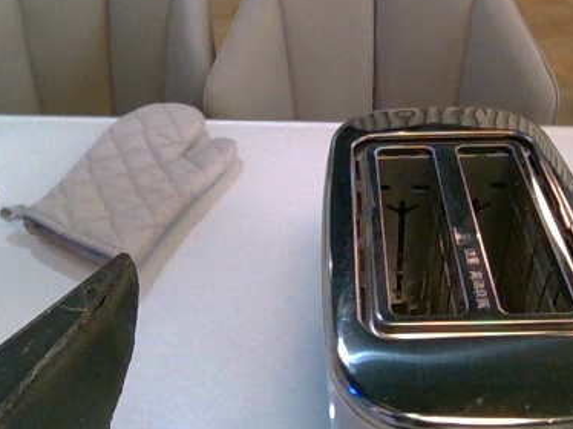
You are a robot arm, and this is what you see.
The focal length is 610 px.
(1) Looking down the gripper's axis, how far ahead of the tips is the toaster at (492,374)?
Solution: That'd be 10.0 centimetres.
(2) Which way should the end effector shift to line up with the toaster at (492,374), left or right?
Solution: Pretty sure it's right.
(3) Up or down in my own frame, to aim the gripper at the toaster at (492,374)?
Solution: You'd move down.
